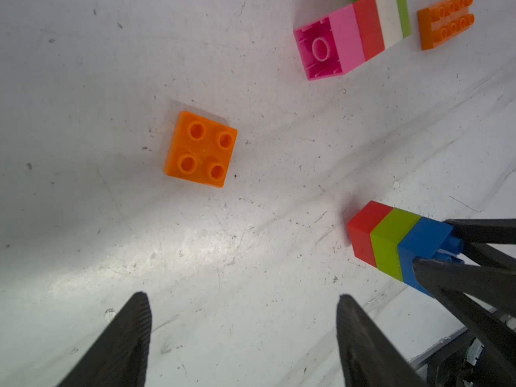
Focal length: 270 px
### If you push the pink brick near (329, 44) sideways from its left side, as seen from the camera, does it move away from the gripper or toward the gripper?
away from the gripper

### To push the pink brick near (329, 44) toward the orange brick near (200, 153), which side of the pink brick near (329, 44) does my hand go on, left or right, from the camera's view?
right

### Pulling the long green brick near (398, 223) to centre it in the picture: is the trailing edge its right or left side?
right

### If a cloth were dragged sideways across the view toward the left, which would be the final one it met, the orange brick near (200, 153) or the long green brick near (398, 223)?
the orange brick

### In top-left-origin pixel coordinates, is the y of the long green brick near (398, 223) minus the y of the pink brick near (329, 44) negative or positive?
positive

